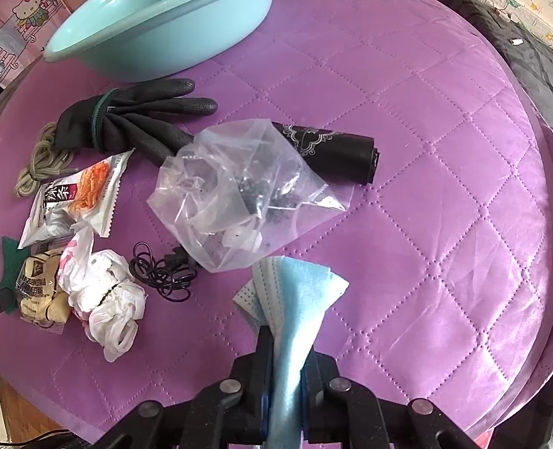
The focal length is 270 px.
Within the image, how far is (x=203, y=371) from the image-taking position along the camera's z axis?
140mm

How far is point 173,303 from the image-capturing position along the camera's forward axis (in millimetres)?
154

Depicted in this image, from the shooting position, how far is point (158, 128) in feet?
0.563

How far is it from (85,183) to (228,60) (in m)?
0.165

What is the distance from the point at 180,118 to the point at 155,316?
0.153 metres

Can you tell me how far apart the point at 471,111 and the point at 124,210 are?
29.3 cm

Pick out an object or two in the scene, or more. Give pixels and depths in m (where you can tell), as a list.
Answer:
- blue face mask (295, 307): 0.104 m
- purple quilted table (441, 224): 0.145 m
- black roll (332, 150): 0.142 m
- clear plastic bag (237, 202)

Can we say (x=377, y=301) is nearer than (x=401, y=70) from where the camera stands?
Yes

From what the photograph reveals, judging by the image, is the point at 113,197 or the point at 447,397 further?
the point at 113,197

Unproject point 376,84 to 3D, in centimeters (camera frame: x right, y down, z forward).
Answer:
(7.8, -11.6, 18.5)

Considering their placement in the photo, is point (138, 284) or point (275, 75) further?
point (275, 75)

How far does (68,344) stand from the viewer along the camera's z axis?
0.157 metres

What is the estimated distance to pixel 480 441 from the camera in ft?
0.336

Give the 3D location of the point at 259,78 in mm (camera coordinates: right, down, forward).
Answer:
(-15, -125, 203)

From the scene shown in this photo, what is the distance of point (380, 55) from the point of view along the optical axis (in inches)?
7.76

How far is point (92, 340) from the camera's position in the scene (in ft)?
0.432

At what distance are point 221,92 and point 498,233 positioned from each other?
0.237 m

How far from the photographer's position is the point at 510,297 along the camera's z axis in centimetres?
12.4
